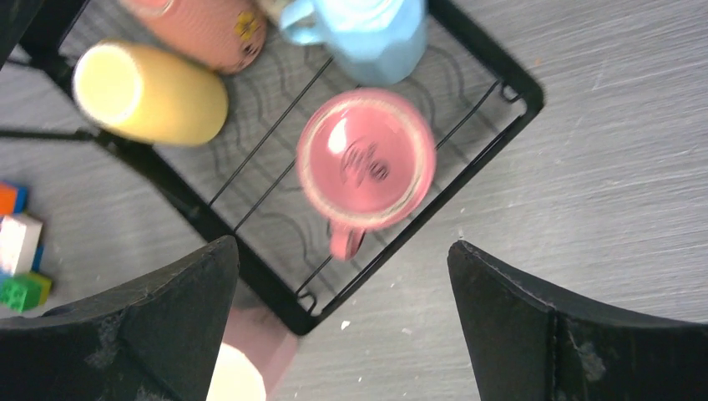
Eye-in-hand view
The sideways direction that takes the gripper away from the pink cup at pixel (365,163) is left.
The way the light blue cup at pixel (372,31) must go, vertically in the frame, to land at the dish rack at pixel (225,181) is down.
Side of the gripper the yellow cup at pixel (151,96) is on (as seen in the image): left
